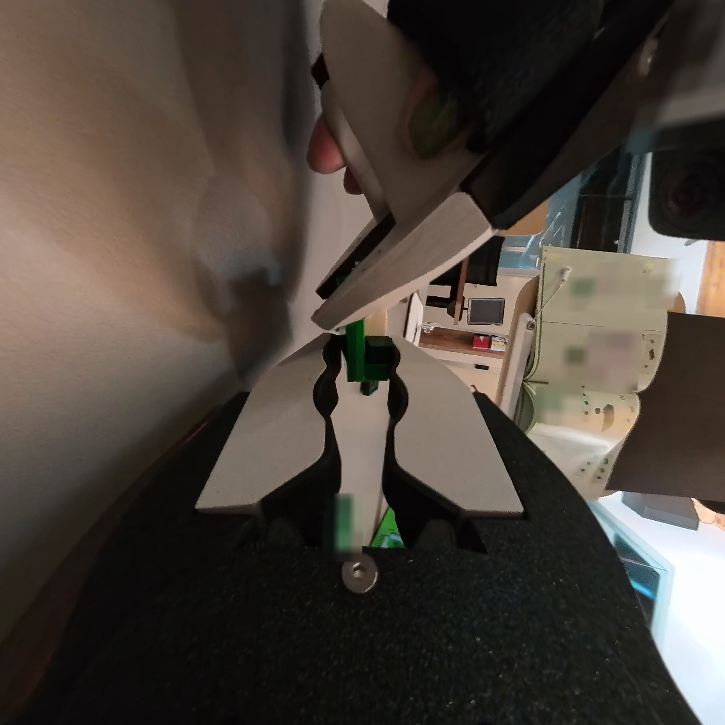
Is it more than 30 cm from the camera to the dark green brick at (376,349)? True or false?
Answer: false
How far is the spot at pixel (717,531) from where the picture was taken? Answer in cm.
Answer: The spot at pixel (717,531) sits about 277.0 cm away.
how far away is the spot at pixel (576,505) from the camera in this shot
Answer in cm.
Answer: Roughly 6.4 cm from the viewpoint.
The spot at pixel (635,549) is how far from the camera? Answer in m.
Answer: Roughly 2.455 m from the viewpoint.
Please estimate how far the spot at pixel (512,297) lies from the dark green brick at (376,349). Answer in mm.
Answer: I'd say 4056 mm.
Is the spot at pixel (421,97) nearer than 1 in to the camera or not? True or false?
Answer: false
